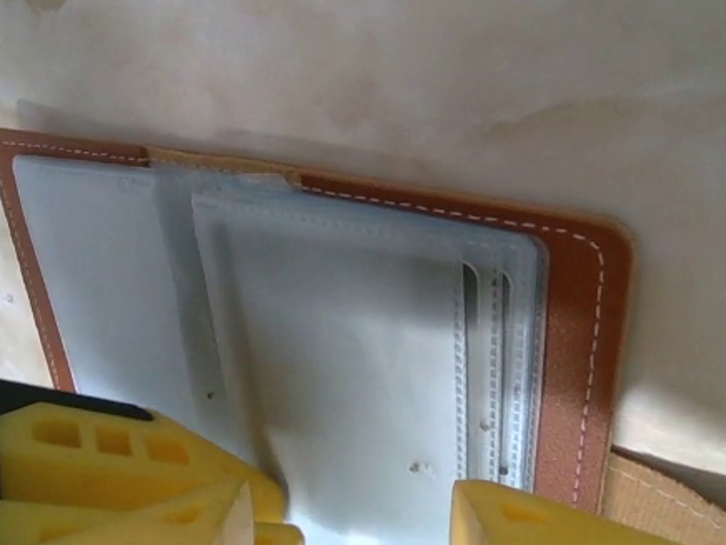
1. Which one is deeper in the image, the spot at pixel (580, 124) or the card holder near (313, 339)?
It's the card holder near (313, 339).
